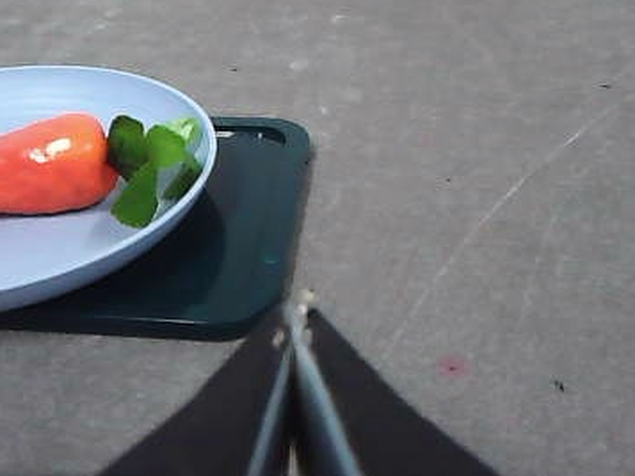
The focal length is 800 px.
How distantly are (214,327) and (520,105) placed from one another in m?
0.241

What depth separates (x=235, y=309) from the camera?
305 millimetres

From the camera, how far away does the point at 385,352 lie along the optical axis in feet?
0.978

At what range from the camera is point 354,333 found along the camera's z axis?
305 millimetres

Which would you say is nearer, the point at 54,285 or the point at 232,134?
the point at 54,285

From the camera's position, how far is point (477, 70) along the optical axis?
48.9 cm

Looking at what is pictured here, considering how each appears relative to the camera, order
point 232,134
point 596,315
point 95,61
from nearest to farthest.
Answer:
point 596,315 < point 232,134 < point 95,61

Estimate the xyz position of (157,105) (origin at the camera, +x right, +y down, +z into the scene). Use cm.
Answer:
(-8.0, -6.6, 39.5)

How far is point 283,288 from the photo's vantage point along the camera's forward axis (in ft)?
1.064

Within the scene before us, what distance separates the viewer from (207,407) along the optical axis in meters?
0.095

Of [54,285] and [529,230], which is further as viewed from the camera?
[529,230]

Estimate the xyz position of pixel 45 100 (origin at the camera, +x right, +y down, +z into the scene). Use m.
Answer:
(-0.143, -0.072, 0.413)

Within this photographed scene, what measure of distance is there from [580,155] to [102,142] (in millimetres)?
236

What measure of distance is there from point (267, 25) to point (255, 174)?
19.9cm

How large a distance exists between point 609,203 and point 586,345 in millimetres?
98

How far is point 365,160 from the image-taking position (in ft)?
1.327

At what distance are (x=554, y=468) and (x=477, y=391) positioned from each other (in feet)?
0.116

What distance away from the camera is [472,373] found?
290 mm

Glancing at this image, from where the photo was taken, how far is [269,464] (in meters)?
0.098

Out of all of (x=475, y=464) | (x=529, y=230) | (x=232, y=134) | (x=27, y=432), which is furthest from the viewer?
(x=232, y=134)

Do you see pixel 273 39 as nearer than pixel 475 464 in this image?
No

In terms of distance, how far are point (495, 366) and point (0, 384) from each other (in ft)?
0.571

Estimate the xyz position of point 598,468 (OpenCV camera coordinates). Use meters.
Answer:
(0.087, 0.071, 0.260)
